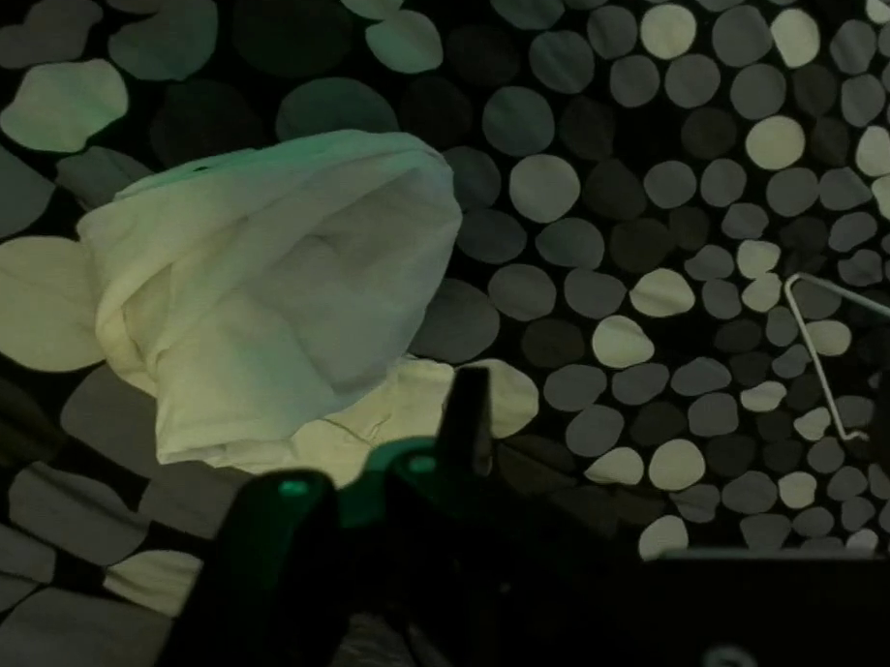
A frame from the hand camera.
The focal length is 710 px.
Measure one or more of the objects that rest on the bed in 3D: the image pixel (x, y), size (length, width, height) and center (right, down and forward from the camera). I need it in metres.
- white cloth: [259, 296]; [0.246, 0.203, 0.147]; [-0.099, -0.033, 0.484] m

